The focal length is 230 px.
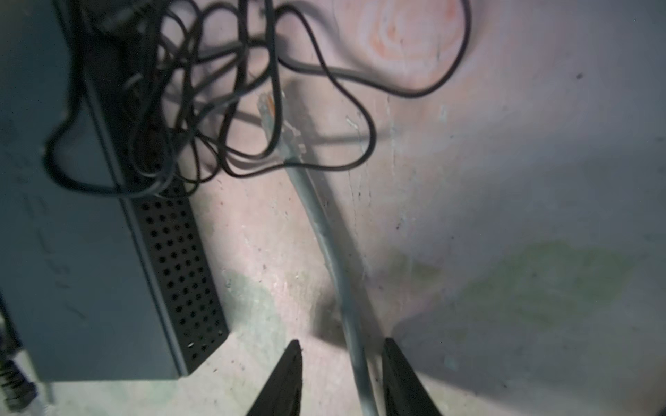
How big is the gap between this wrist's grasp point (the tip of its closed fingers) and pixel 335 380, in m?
0.02

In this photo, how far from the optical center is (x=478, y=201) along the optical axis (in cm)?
7.9

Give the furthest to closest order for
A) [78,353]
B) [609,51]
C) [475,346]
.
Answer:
[78,353] → [475,346] → [609,51]

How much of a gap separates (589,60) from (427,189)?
5.4 centimetres

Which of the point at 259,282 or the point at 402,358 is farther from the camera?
the point at 259,282

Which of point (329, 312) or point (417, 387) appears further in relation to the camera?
point (329, 312)

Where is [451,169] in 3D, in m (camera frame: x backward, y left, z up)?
(-0.080, -0.038, 0.015)

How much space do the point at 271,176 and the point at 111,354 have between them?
0.10 meters

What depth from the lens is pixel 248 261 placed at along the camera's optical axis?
106 millimetres

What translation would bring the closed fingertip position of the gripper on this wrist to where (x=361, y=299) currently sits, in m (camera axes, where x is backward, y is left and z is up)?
(-0.001, -0.010, 0.019)

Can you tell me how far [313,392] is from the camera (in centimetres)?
11.0

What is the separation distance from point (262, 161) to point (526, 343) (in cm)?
11.7

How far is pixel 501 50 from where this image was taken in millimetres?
71

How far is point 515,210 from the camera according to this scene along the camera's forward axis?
0.253 ft

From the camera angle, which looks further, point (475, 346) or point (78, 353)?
point (78, 353)

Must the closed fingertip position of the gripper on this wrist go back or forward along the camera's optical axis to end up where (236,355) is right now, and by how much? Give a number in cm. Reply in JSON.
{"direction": "forward", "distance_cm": 2.4}

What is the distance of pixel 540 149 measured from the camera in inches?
2.87

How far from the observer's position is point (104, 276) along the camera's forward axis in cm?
9.4

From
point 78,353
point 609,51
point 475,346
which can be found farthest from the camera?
point 78,353

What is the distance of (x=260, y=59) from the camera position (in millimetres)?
88

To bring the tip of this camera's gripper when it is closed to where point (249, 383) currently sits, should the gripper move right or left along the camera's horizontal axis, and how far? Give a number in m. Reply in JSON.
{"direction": "left", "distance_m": 0.044}

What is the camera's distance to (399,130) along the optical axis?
0.08 metres

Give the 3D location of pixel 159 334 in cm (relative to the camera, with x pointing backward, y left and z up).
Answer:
(-9.3, 7.2, -4.3)

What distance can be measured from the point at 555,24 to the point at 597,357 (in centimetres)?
10.0

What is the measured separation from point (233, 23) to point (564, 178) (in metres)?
0.12

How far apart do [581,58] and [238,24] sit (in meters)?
0.11

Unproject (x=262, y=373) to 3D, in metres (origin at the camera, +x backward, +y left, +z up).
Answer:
(-0.116, 0.038, -0.072)
